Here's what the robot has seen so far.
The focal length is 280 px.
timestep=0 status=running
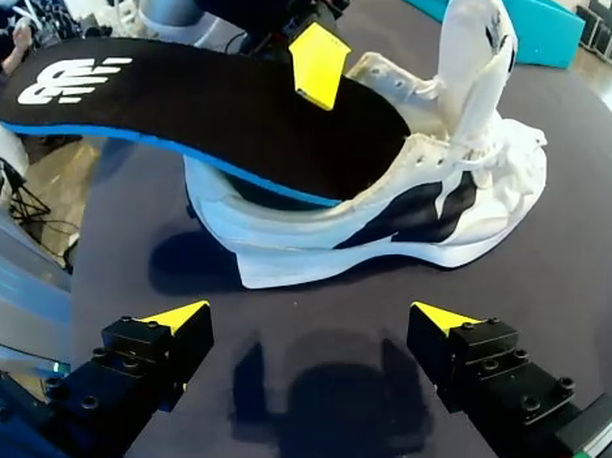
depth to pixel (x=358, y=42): 36.5 cm
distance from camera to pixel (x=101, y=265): 22.7 cm
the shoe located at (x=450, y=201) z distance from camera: 15.1 cm
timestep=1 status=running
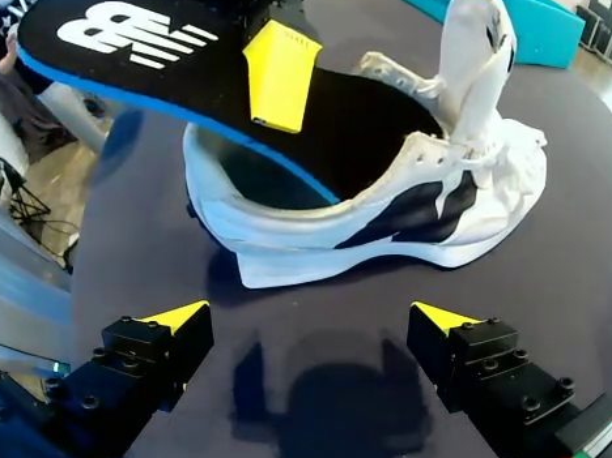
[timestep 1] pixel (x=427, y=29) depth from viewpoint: 38.5 cm
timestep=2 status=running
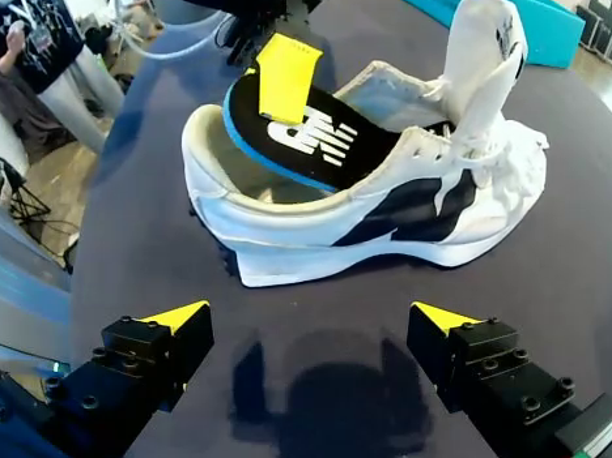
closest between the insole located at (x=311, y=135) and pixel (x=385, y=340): the insole located at (x=311, y=135)
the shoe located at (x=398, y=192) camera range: 13.2 cm
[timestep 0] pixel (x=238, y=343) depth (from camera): 18.6 cm
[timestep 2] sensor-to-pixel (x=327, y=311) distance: 19.2 cm
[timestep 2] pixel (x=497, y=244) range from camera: 19.5 cm
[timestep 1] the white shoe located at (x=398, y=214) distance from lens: 14.2 cm
